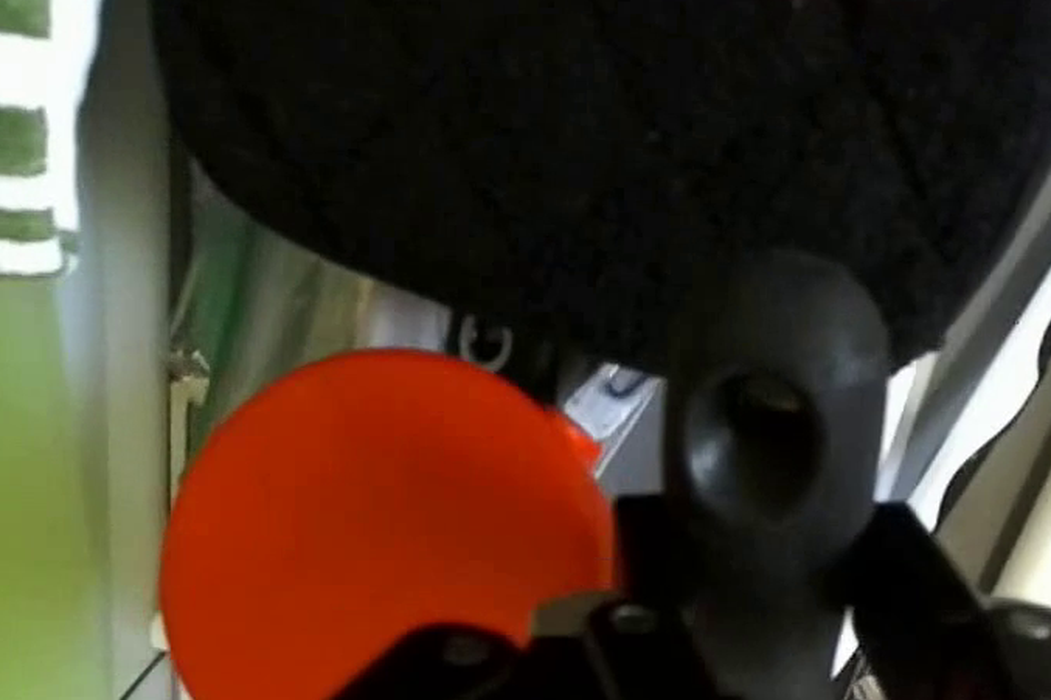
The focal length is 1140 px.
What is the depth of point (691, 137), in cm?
19.2
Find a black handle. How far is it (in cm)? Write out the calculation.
Pixel: (781, 342)
Edges: (665, 481), (871, 508)
Span in pixels = √((871 − 665)² + (508 − 481)²) = 208 px
Physical span ≈ 2.8 cm
Depth = focal length × physical span / span in pixels = 1140 × 2.8 / 208 = 15.3 cm
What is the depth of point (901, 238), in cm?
19.5
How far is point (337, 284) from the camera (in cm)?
25.3
